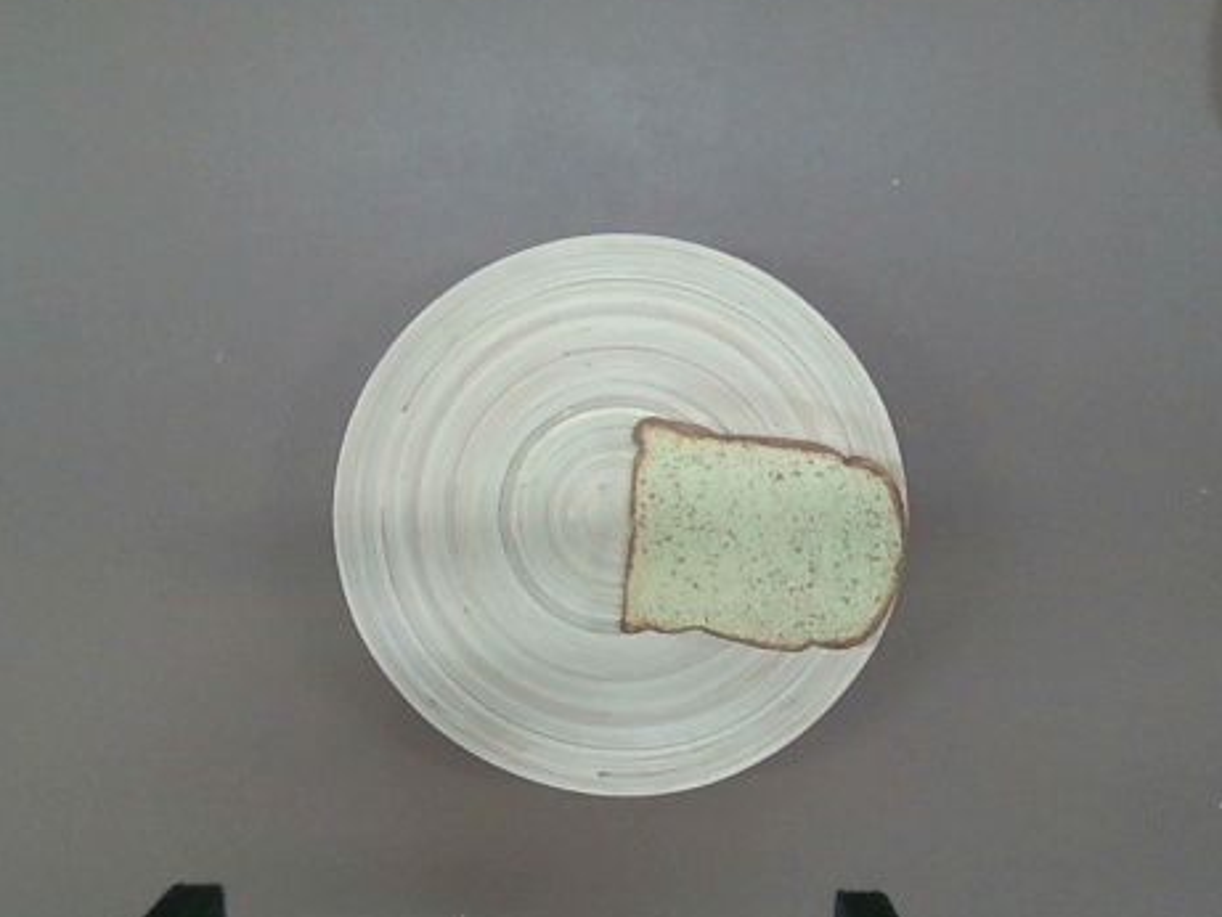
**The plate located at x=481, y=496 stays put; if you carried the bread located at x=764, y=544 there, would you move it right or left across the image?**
left

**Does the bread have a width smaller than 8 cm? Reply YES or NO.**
NO

